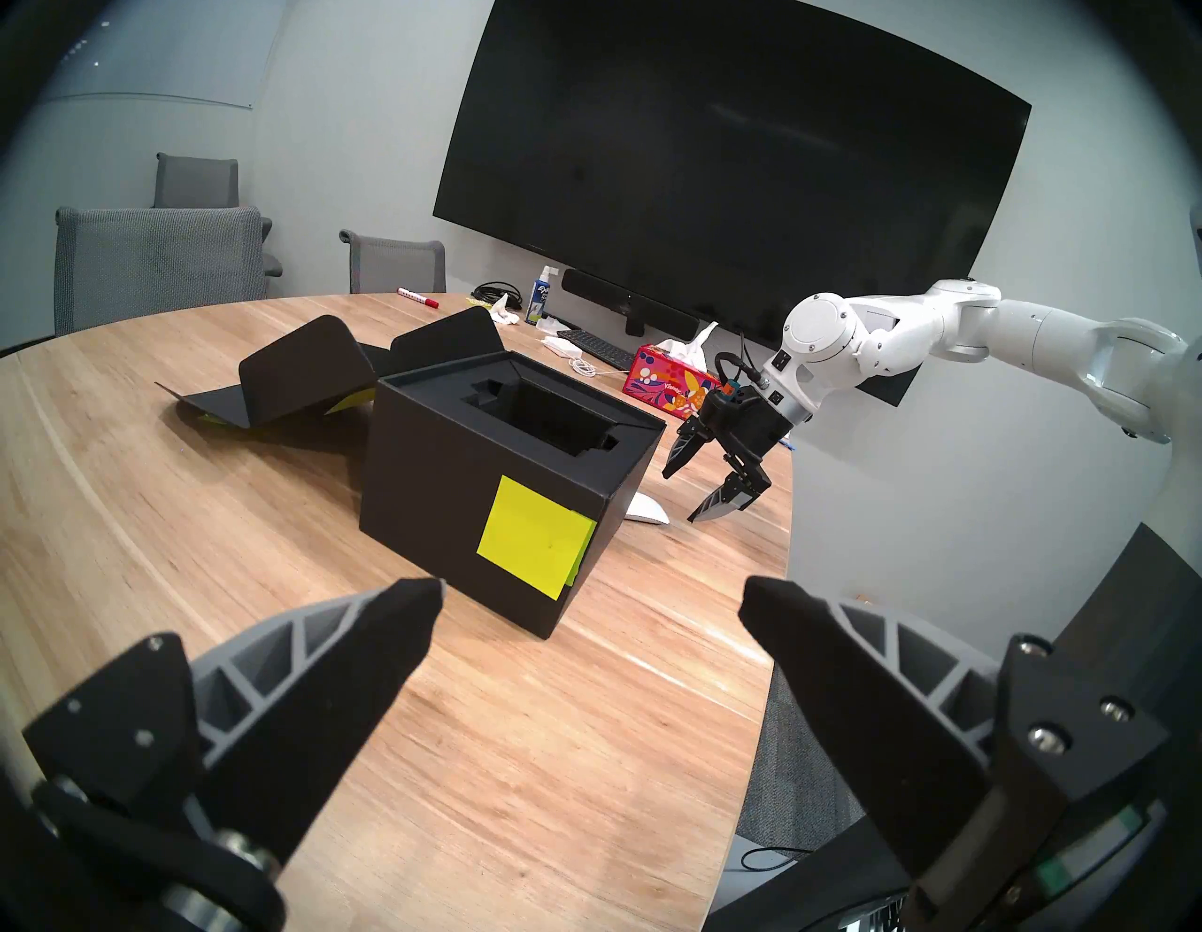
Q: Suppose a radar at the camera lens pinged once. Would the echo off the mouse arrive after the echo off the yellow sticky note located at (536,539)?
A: yes
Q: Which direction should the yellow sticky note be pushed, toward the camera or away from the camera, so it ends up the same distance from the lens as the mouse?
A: away from the camera
